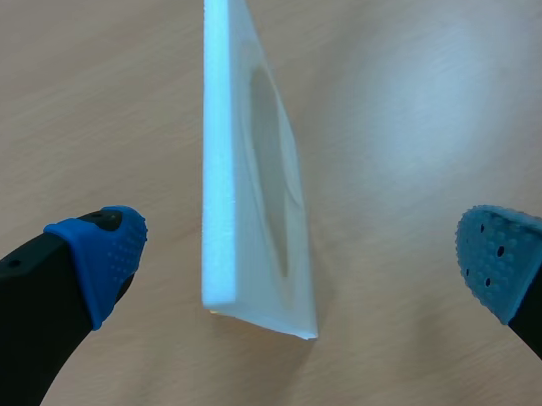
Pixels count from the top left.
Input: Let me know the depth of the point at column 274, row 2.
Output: 21.9 centimetres
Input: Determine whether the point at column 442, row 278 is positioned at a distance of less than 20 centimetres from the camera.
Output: yes
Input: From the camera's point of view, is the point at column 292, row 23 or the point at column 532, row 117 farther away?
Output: the point at column 292, row 23
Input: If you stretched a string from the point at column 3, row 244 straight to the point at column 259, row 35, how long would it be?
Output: 17.6 centimetres
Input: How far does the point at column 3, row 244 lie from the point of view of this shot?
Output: 20.5 centimetres
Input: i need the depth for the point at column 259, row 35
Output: 21.4 centimetres
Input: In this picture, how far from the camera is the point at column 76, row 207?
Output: 20.2 centimetres
